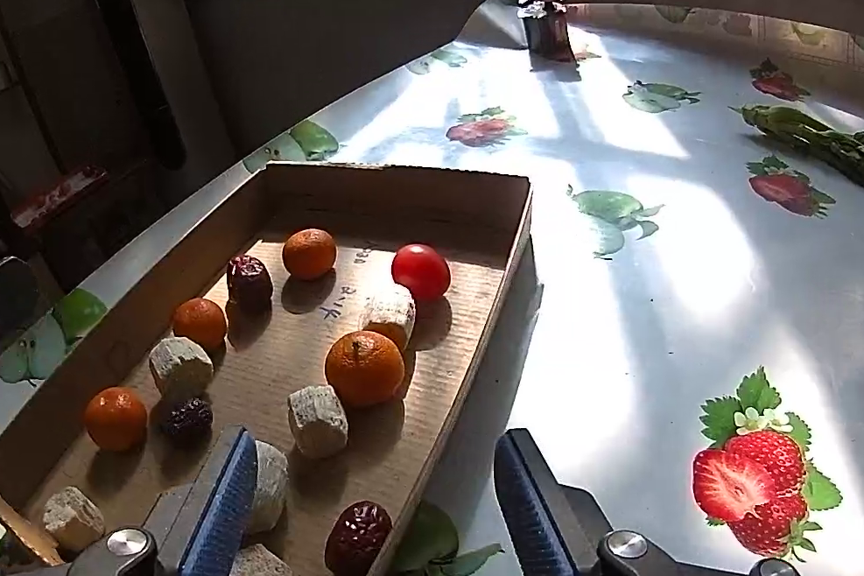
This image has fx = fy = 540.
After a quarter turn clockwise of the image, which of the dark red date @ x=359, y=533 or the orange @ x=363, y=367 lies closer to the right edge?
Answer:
The orange
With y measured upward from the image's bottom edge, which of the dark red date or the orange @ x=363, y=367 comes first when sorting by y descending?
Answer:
The orange
